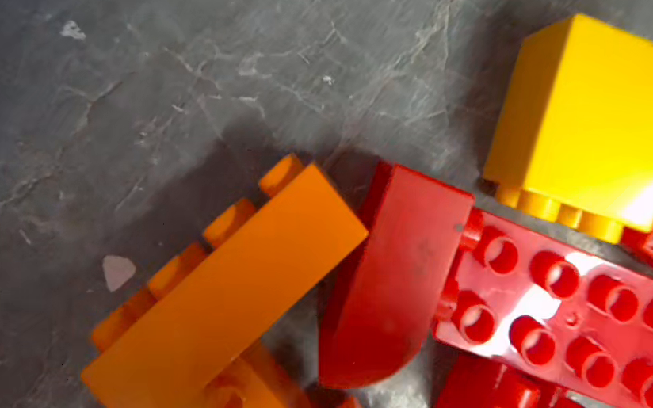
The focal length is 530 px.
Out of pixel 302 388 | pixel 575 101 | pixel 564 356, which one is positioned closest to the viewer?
pixel 575 101

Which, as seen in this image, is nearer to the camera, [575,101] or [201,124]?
[575,101]

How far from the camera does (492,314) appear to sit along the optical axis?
12.6 centimetres

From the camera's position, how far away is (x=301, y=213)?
0.116m

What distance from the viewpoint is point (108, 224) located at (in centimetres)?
14.8

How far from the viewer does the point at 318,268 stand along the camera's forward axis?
0.386ft

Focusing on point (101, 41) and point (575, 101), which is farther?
point (101, 41)

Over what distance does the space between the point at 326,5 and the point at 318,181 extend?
52 mm

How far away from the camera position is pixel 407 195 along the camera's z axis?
0.115 meters

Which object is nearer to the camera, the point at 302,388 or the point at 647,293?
the point at 647,293

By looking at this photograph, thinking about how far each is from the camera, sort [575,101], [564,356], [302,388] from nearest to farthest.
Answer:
1. [575,101]
2. [564,356]
3. [302,388]

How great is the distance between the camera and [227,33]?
14.2cm

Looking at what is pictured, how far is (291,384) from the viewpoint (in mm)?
149

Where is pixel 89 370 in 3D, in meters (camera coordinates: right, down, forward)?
(-0.049, 0.032, 0.120)

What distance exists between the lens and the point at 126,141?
0.145 m

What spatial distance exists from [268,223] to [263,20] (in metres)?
0.055

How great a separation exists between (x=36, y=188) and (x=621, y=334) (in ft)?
0.509

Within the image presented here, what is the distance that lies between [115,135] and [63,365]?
59 millimetres

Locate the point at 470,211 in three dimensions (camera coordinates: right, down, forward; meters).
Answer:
(0.034, 0.001, 0.123)

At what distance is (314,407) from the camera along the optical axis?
15.4cm

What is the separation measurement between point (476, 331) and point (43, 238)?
11.3 centimetres

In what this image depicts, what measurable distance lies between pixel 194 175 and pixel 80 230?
3.2 cm

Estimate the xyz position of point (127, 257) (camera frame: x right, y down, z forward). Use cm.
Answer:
(-5.2, 1.3, 14.9)
